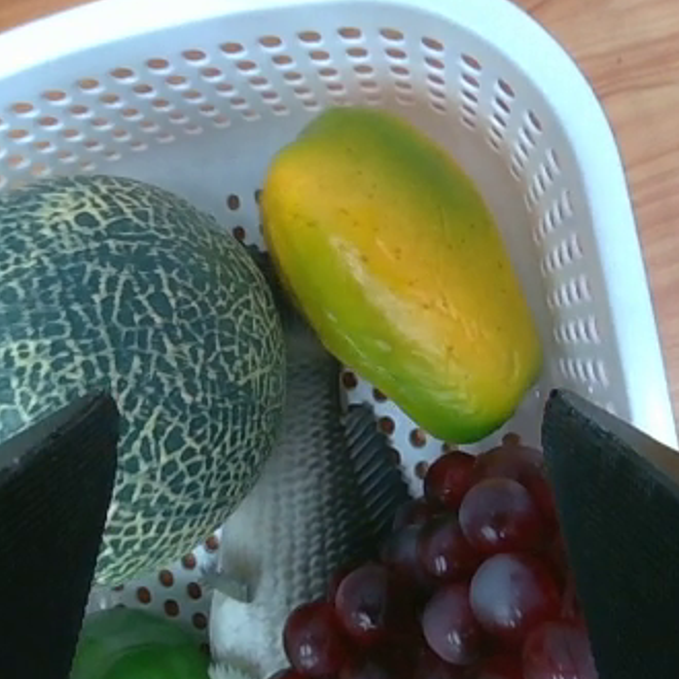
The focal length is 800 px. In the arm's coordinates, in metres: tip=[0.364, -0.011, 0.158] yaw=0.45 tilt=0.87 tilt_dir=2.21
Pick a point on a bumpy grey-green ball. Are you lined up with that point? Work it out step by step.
Bumpy grey-green ball: pixel (64, 287)
Going straight down, the gripper lands at: (393, 372)
Offset right in the picture ≈ -0.071 m
Offset up in the picture ≈ 0.025 m
Picture right, in the arm's axes = (cos(yaw), sin(yaw)) = (cos(0.45), sin(0.45)) = (0.900, 0.435)
Picture up, in the arm's axes = (-sin(yaw), cos(yaw)) = (-0.435, 0.900)
Move = offset right × picture right + offset up × picture up = -0.071 × (0.900, 0.435) + 0.025 × (-0.435, 0.900) = (-0.075, -0.008) m
New position = tip + move = (0.364, -0.011) + (-0.075, -0.008) = (0.289, -0.019) m
Length of the move = √((-0.075)² + (-0.008)²) = 0.075 m
Lined up (within 0.02 m)? 0.075 ≥ 0.02, so no
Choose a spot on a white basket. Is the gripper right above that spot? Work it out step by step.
White basket: pixel (173, 85)
Going straight down, the gripper lands at: (393, 372)
Offset right in the picture ≈ -0.070 m
Offset up in the picture ≈ 0.087 m
Picture right, in the arm's axes = (cos(yaw), sin(yaw)) = (cos(0.45), sin(0.45)) = (0.900, 0.435)
Picture up, in the arm's axes = (-sin(yaw), cos(yaw)) = (-0.435, 0.900)
Move = offset right × picture right + offset up × picture up = -0.070 × (0.900, 0.435) + 0.087 × (-0.435, 0.900) = (-0.101, 0.048) m
New position = tip + move = (0.364, -0.011) + (-0.101, 0.048) = (0.263, 0.037) m
Length of the move = √((-0.101)² + 0.048²) = 0.112 m
Lined up (within 0.02 m)? 0.112 ≥ 0.02, so no
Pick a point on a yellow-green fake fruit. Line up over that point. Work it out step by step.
Yellow-green fake fruit: pixel (383, 239)
Going straight down, the gripper lands at: (393, 372)
Offset right in the picture ≈ -0.001 m
Offset up in the picture ≈ 0.036 m
Picture right, in the arm's axes = (cos(yaw), sin(yaw)) = (cos(0.45), sin(0.45)) = (0.900, 0.435)
Picture up, in the arm's axes = (-sin(yaw), cos(yaw)) = (-0.435, 0.900)
Move = offset right × picture right + offset up × picture up = -0.001 × (0.900, 0.435) + 0.036 × (-0.435, 0.900) = (-0.017, 0.032) m
New position = tip + move = (0.364, -0.011) + (-0.017, 0.032) = (0.347, 0.021) m
Length of the move = √((-0.017)² + 0.032²) = 0.036 m
Lined up before moving (within 0.02 m)? 0.036 ≥ 0.02, so no
